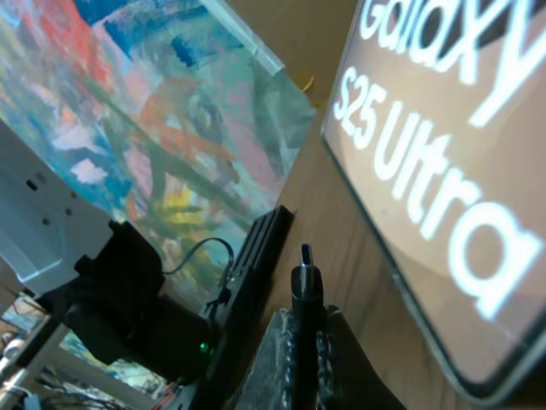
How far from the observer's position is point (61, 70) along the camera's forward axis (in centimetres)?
98.5

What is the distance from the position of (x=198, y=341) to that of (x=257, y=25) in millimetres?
596

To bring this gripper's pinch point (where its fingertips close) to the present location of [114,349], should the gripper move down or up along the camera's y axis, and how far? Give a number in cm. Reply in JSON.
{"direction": "down", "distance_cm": 8.1}

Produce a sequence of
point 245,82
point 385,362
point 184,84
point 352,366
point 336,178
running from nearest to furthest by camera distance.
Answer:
point 352,366 < point 385,362 < point 336,178 < point 245,82 < point 184,84

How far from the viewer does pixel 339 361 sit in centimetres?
6.6

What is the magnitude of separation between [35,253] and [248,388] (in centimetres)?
26.1

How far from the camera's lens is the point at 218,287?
1.374 ft

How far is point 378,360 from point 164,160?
3.196 ft

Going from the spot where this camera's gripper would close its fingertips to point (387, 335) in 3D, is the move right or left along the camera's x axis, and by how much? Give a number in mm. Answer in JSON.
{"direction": "right", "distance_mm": 69}

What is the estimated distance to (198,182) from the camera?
1.115m

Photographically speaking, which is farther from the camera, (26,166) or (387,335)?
(26,166)

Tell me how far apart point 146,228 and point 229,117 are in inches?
25.45

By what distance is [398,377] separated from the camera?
0.692ft

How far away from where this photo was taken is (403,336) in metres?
0.227

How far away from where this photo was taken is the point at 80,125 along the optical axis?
43.55 inches

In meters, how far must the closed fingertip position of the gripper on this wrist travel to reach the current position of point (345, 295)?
0.213

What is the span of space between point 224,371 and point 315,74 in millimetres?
589

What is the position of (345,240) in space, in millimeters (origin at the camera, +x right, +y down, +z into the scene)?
(70, 34, 351)

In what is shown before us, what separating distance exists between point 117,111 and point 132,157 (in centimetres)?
15.9

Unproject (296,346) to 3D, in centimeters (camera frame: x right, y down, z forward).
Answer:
(0.5, 2.9, 7.7)

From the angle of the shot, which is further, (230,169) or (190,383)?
(230,169)

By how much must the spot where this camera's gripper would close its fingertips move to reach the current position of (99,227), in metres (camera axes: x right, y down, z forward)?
(-0.144, -0.017, 0.209)

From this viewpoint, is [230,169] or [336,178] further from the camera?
[230,169]

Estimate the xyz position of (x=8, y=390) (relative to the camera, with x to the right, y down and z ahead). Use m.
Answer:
(-0.803, 0.564, 1.173)

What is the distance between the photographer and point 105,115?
1049 millimetres

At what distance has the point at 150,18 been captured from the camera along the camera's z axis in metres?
0.798

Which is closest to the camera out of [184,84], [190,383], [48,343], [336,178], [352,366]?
[352,366]
